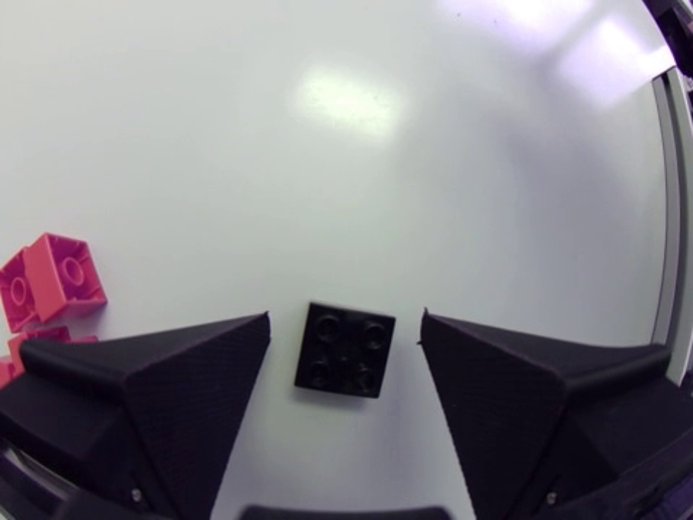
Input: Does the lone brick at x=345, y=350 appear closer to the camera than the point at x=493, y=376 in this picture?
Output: no
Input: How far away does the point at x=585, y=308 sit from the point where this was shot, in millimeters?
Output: 146 mm
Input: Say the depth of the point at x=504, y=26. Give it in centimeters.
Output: 15.4 cm
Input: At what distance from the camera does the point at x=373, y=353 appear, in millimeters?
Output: 112 mm
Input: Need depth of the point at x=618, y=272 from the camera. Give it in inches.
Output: 6.0 in
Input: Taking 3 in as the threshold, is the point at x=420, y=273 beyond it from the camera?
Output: yes
